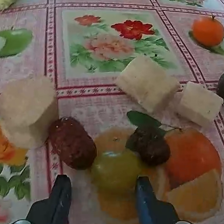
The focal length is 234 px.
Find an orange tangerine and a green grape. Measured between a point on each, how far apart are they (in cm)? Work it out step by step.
Orange tangerine: pixel (208, 31), depth ≈ 19.6 cm
Green grape: pixel (116, 171), depth ≈ 11.8 cm
Gap in the image plane ≈ 14.7 cm
Depth gap = 19.6 − 11.8 = 7.8 cm
Straight-line distance = √(gap in the image plane² + depth gap²) = √(14.7² + 7.8²) = 16.6 cm
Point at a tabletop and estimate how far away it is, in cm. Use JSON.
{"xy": [37, 25], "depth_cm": 20.3}
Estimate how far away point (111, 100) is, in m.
0.16
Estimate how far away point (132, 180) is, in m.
0.12
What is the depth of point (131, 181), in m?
0.12
